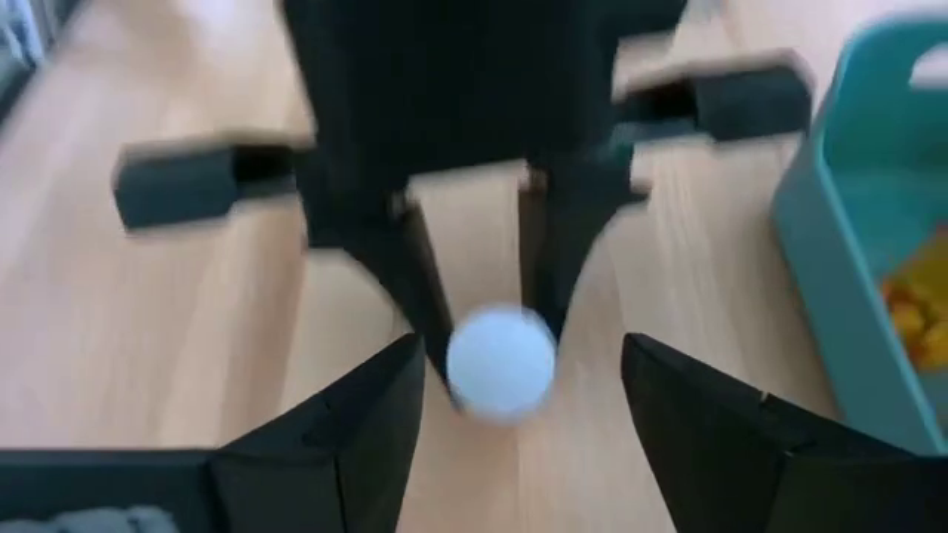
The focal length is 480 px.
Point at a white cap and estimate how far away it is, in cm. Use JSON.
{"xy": [501, 348], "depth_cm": 11.6}
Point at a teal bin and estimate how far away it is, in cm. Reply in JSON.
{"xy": [861, 199], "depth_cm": 22.7}
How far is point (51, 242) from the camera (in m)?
0.228
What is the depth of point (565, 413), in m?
0.185
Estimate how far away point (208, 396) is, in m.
0.191
